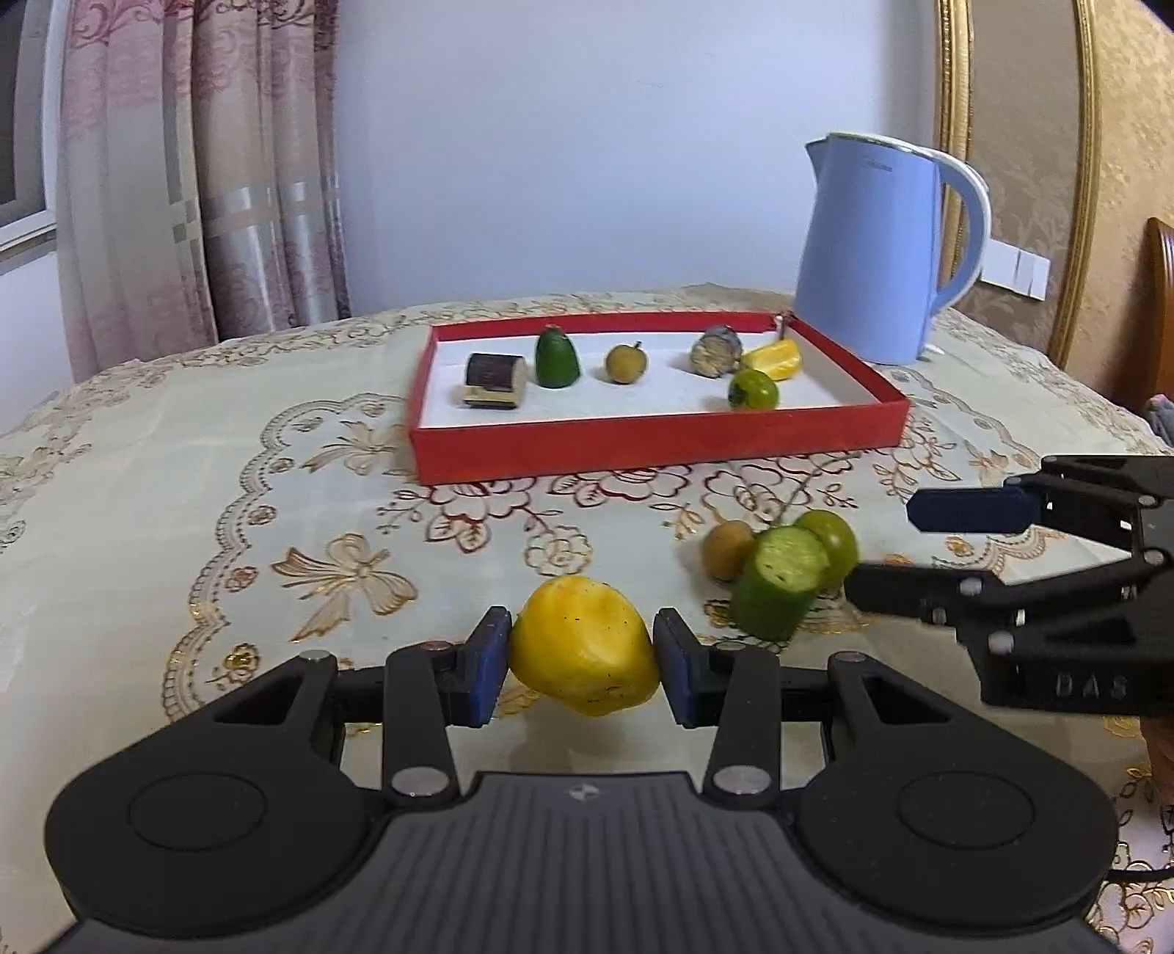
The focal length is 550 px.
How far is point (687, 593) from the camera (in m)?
0.228
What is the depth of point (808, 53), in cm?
74.9
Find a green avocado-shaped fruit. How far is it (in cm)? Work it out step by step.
Position in the image: (556, 362)
Edge pixels: (557, 326), (557, 387)
Size in pixels = 387 − 326 = 61 px
Actual size ≈ 4.4 cm
Distance = focal length × actual size / size in pixels = 550 × 4.4 / 61 = 39.7 cm
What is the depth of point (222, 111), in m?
0.554
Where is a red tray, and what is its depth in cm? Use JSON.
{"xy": [866, 412], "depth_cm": 30.9}
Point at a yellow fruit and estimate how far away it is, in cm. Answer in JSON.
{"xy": [580, 647], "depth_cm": 13.1}
